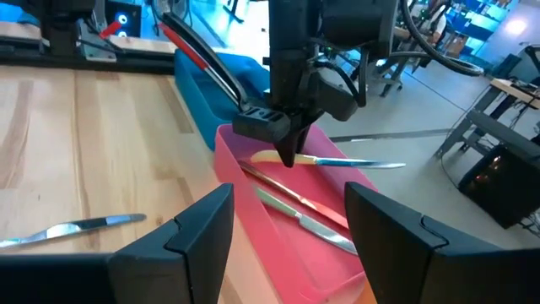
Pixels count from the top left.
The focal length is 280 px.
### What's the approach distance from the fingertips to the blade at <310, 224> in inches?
8.7 inches from the fingertips.

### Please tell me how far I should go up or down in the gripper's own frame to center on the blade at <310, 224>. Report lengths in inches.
Offset is 6.8 inches down.

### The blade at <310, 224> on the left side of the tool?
No.

